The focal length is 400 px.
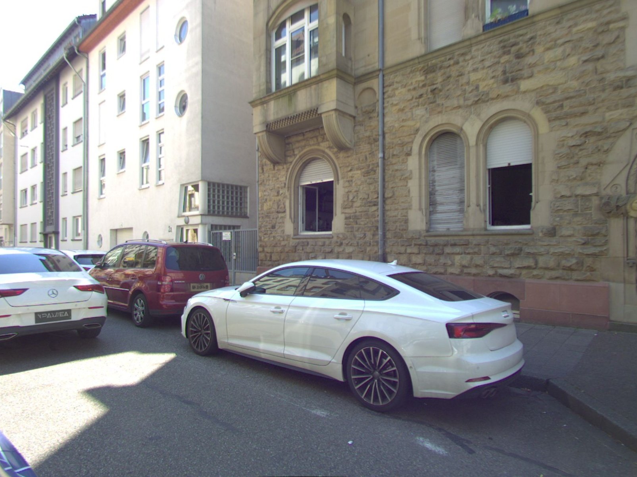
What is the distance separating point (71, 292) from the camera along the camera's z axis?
5263mm

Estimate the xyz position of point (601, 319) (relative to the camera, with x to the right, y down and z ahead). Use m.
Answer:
(4.48, 1.24, 6.44)

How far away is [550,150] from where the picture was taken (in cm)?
699

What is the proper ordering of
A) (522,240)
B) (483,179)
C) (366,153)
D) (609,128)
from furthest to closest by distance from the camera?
(366,153) → (483,179) → (522,240) → (609,128)

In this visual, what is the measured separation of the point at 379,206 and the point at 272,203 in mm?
3722

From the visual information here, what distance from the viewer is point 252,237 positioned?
15.8m

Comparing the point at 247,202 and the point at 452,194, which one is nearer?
the point at 452,194

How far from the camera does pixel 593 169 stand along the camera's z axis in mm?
6589

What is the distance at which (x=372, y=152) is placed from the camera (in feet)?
30.8

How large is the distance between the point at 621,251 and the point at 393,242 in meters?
3.98

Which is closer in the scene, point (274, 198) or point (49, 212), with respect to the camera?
point (274, 198)

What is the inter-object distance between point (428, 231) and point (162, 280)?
213 inches

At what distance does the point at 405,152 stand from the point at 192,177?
28.6 ft

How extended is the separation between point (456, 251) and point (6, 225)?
134 ft

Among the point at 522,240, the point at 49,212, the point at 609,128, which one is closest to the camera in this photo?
the point at 609,128

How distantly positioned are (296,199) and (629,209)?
24.2 ft

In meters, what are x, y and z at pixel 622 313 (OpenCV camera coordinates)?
(4.72, 1.14, 6.34)

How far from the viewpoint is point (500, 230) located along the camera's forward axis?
24.5 ft

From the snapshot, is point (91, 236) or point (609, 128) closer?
point (609, 128)

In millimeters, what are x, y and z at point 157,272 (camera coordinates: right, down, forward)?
(-2879, 603, 7038)

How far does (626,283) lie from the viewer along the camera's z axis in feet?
20.7

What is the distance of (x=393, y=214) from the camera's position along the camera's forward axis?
8.96 metres

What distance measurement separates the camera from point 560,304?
681 cm
